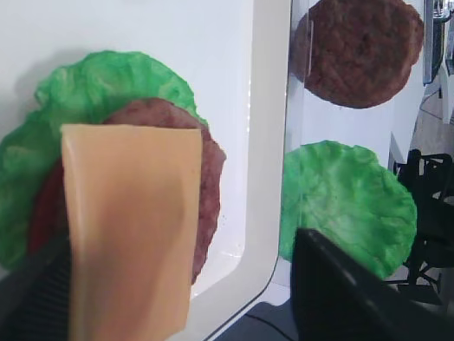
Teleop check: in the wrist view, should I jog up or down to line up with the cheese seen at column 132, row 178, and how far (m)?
0.014 m up.
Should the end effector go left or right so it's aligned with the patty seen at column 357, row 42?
Right.
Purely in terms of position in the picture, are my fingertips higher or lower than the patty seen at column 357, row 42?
Lower.
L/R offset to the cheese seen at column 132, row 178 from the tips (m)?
0.018 m to the left.
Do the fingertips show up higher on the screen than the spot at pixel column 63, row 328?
Yes.
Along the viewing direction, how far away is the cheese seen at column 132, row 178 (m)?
About 0.130 m.
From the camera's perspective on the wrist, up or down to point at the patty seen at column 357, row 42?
Up.
